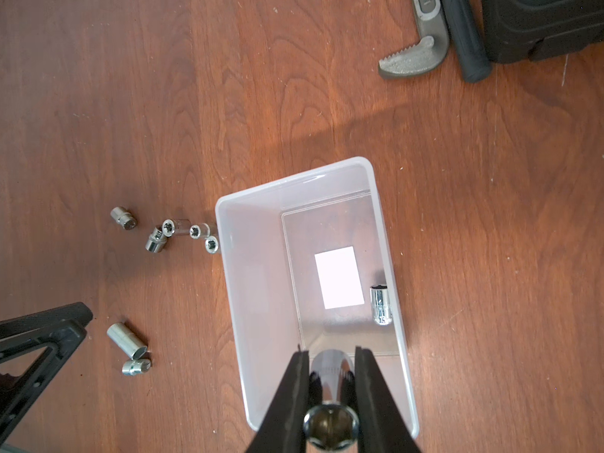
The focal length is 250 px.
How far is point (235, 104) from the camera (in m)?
0.254
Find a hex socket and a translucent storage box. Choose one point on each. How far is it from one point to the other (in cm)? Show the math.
Hex socket: at (120, 334), depth ~ 28.8 cm
Translucent storage box: at (308, 214), depth ~ 22.5 cm
Difference across the image ~ 25.3 cm
Depth difference = 28.8 - 22.5 = 6.3 cm
Distance = sqrt(difference across the image**2 + depth difference**2) = sqrt(25.3**2 + 6.3**2) = 26.1 cm
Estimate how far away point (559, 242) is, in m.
0.172
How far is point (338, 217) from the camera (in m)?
0.218
